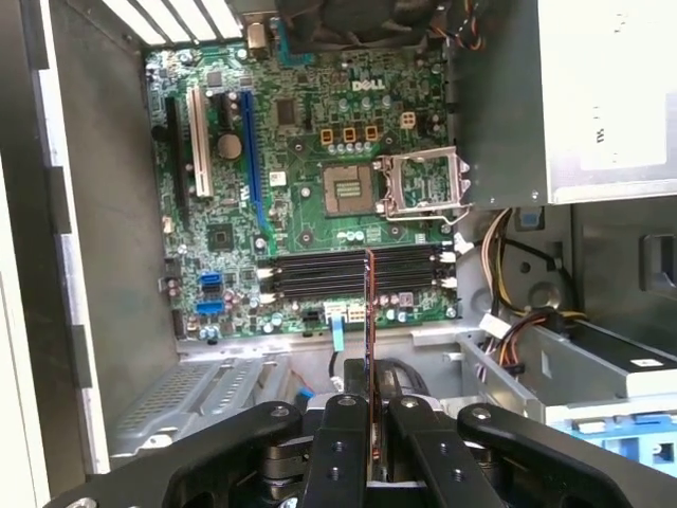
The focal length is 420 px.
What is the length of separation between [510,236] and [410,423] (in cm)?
29.9

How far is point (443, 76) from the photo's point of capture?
0.35m

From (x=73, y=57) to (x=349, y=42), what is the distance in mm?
175

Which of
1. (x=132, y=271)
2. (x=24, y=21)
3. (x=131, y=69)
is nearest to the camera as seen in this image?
(x=24, y=21)

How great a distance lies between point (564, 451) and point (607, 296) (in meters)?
0.28

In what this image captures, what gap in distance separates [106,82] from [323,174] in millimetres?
169

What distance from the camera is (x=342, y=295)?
0.36 meters

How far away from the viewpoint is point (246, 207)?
0.35 meters

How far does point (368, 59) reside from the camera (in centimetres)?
34.3

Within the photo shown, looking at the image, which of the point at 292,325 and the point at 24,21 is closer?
the point at 24,21

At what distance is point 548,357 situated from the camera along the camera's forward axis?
0.30 m

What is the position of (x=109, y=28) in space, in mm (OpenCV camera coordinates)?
(-163, -164, 293)

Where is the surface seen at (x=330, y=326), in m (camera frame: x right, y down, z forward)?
(-0.007, 0.057, 0.352)

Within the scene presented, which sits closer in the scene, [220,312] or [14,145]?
[14,145]

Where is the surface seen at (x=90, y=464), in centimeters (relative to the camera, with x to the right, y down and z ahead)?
(-12.6, 10.4, 20.9)

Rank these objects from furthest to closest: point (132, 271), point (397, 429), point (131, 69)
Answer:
point (131, 69) → point (132, 271) → point (397, 429)

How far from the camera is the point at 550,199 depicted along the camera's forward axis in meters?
0.21

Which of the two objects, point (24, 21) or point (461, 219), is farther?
point (461, 219)

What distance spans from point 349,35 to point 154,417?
0.901ft

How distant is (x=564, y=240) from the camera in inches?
14.47

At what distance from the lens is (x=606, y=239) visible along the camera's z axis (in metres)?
0.32

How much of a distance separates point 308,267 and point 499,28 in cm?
21.7

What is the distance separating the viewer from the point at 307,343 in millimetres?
377
